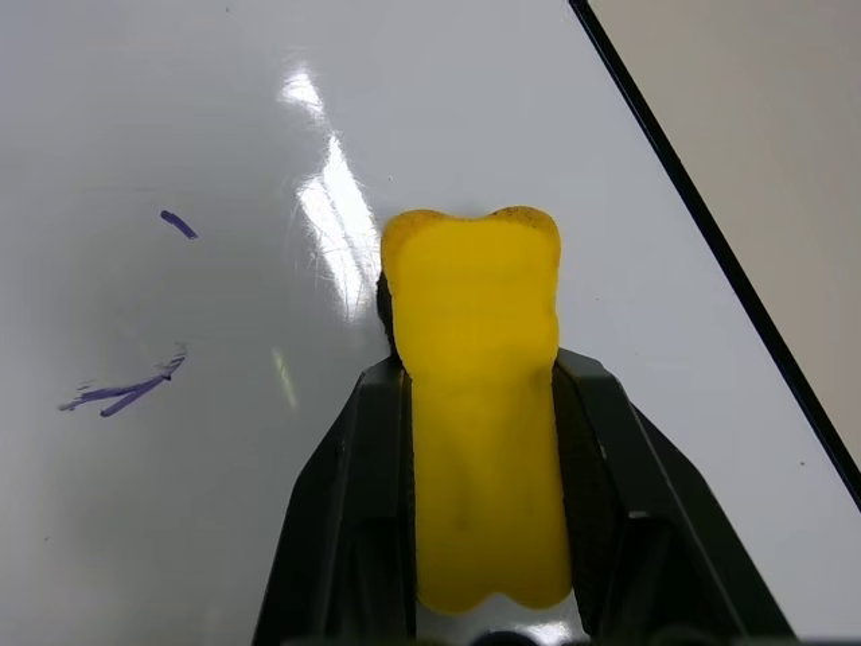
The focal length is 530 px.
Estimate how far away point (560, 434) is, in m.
0.084
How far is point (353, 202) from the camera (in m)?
0.119
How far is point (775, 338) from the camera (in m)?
0.117
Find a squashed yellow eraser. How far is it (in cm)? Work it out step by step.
Location: (471, 281)
Edges: (469, 219), (482, 599)
Apparent span = sqrt((482 - 469)^2 + (599 - 219)^2) = 380 px
Real span: about 6.2 cm
Depth = focal length * real span / apparent span = 530 * 6.2 / 380 = 8.6 cm
